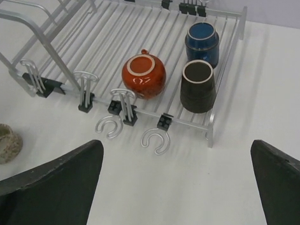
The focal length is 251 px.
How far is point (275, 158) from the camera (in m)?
0.112
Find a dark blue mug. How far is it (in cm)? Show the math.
Pixel: (202, 42)
Edge pixels: (185, 44), (219, 44)
Apparent size = 219 - 185 = 34 px
Actual size ~ 6.2 cm
Distance from the camera = focal length * actual size / apparent size = 251 * 6.2 / 34 = 45.8 cm
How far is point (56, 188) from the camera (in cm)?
9.5
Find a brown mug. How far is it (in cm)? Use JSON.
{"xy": [198, 85], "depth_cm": 39.7}
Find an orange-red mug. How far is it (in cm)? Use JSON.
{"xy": [143, 75], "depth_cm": 43.7}
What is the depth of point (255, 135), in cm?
47.6
